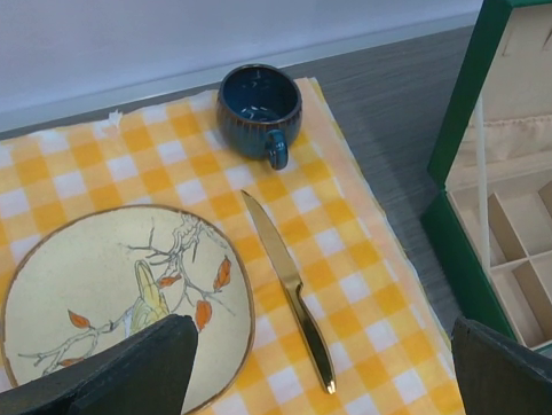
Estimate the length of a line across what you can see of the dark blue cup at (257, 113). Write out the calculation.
Physical size ≈ 8.9 cm
Opposite edges: (243, 152), (275, 69)
Size in pixels = √((275 − 243)² + (152 − 69)²) = 89 px
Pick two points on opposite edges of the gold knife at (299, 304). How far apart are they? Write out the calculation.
Physical size ≈ 19.5 cm
Opposite edges: (257, 202), (335, 388)
Size in pixels = √((335 − 257)² + (388 − 202)²) = 202 px
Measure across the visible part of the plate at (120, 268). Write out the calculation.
Physical size ≈ 19.5 cm
Opposite edges: (12, 282), (254, 324)
Size in pixels = √((254 − 12)² + (324 − 282)²) = 246 px
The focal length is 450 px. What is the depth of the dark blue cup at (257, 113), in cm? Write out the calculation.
Depth = focal length × physical size / size in pixels = 450 × 8.9 / 89 = 45.0 cm
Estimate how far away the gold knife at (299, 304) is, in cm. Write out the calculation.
Depth = focal length × physical size / size in pixels = 450 × 19.5 / 202 = 43.4 cm
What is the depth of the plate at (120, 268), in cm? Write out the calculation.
Depth = focal length × physical size / size in pixels = 450 × 19.5 / 246 = 35.7 cm
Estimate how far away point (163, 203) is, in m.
0.430
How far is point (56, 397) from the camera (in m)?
0.078
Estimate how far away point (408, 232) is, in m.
0.473
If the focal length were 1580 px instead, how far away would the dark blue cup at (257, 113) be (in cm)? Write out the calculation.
Depth = focal length × physical size / size in pixels = 1580 × 8.9 / 89 = 158.0 cm
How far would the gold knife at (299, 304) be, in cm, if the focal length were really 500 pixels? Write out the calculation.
Depth = focal length × physical size / size in pixels = 500 × 19.5 / 202 = 48.3 cm
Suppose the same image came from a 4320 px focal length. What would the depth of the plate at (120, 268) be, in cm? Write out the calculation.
Depth = focal length × physical size / size in pixels = 4320 × 19.5 / 246 = 342.4 cm
